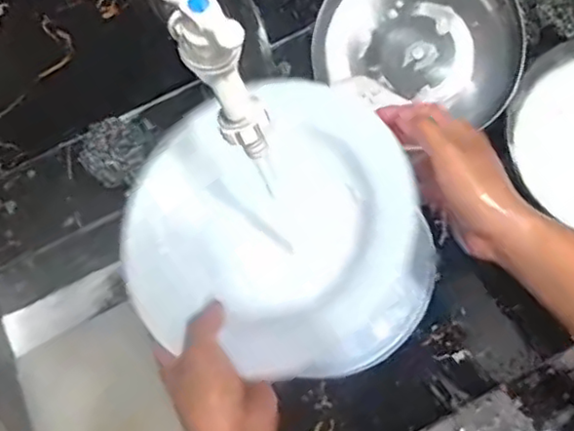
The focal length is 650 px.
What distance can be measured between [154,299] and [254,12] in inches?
10.92

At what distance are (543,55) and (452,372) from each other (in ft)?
1.179

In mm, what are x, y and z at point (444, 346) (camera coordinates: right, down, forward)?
(172, 141, 694)

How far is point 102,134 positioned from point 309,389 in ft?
1.136

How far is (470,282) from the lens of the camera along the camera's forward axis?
688 mm

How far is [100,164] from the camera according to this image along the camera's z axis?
2.289 ft

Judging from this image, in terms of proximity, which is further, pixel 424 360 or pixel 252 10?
pixel 424 360

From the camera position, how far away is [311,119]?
55.7 centimetres

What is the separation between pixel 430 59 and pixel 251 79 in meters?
0.202

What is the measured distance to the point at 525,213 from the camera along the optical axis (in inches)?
18.03

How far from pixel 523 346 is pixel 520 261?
0.261 m

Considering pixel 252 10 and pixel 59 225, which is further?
pixel 59 225

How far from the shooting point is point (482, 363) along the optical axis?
0.687 m

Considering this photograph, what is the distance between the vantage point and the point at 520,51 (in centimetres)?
65.8

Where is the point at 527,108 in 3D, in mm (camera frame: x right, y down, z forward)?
(247, -109, 646)

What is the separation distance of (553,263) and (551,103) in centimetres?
26.4

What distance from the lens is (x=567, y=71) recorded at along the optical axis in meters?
0.655

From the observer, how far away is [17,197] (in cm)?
73.0

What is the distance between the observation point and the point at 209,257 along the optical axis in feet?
1.871

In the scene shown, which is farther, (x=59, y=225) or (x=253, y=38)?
(x=59, y=225)

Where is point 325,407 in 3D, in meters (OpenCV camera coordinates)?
(0.043, 0.200, 0.685)
